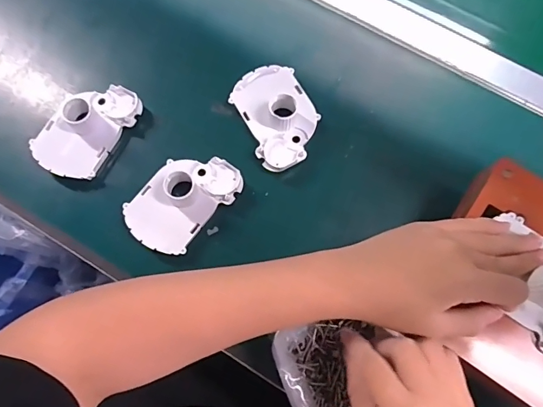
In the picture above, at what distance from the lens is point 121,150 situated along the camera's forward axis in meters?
0.401

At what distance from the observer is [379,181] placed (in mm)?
395

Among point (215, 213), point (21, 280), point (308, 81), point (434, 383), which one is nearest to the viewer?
point (434, 383)

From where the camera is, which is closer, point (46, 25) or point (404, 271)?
point (404, 271)

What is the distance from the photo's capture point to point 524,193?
1.057 ft

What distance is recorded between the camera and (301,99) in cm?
40.7

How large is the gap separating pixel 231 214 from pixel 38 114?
0.214 meters

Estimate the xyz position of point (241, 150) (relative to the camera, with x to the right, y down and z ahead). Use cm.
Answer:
(-2.9, -5.0, 39.5)

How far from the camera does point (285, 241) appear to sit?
39.1cm

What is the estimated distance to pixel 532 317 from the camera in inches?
11.59

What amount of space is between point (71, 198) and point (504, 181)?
0.370m

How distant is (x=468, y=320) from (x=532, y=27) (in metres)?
0.549

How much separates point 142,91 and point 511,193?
13.44 inches

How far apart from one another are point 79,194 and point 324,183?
9.03 inches

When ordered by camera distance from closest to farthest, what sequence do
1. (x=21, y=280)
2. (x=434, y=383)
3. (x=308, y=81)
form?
1. (x=434, y=383)
2. (x=308, y=81)
3. (x=21, y=280)

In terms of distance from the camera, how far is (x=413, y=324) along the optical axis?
268 mm

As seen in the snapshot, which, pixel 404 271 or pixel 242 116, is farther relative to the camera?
pixel 242 116

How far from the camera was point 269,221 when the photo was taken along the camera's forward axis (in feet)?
1.283

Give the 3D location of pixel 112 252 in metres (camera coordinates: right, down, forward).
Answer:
(-0.142, 0.044, 0.372)

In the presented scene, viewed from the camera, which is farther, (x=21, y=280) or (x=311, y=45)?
(x=21, y=280)

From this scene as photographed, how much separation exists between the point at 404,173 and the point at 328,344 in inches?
6.86

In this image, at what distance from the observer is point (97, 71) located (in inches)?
16.77

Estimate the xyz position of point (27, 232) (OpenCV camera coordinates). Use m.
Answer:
(-0.228, 0.027, 0.387)
